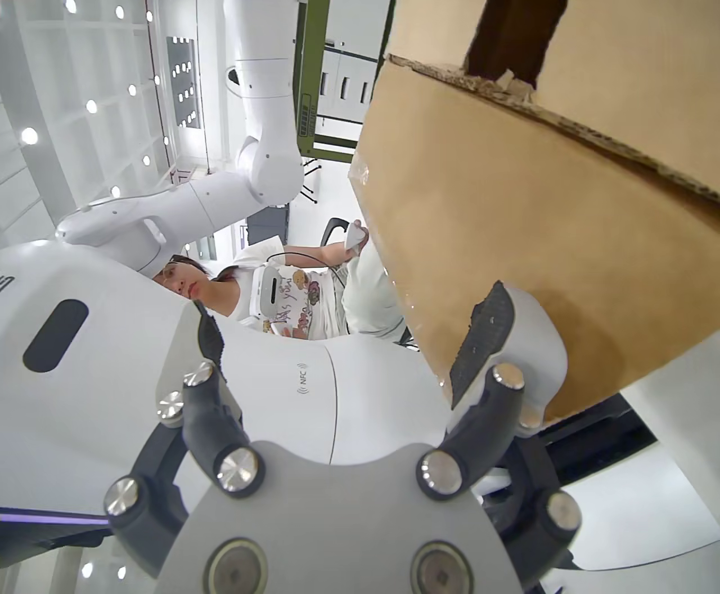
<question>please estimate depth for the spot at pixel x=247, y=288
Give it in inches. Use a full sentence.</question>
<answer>Relative to the camera, the spot at pixel x=247, y=288 sits at a depth of 31.4 in.</answer>
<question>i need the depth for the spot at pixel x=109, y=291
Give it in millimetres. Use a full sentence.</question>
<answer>The spot at pixel x=109, y=291 sits 256 mm from the camera.</answer>
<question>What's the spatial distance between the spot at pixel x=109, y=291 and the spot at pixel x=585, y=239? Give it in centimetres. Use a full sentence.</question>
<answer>The spot at pixel x=585, y=239 lies at a distance from the spot at pixel x=109, y=291 of about 36.1 cm.</answer>
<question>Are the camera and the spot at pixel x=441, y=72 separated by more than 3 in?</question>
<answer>Yes.</answer>
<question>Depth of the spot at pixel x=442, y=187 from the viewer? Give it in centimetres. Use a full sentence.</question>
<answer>Relative to the camera, the spot at pixel x=442, y=187 sits at a depth of 16.0 cm.</answer>
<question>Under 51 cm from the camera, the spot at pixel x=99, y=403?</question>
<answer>Yes.</answer>
